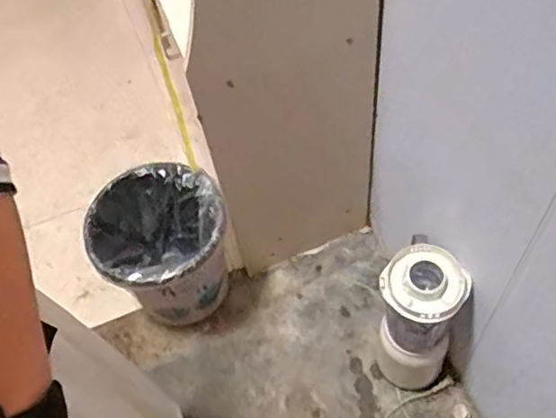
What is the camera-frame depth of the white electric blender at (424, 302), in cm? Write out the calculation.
Opposite edges: (443, 247), (389, 382)
True size parallel to the image plane ≈ 25.4 cm
Apparent size = √((443 − 389)² + (382 − 247)²) = 145 px
Focal length ≈ 590 px
Distance = focal length × true size / apparent size = 590 × 25.4 / 145 = 103.4 cm
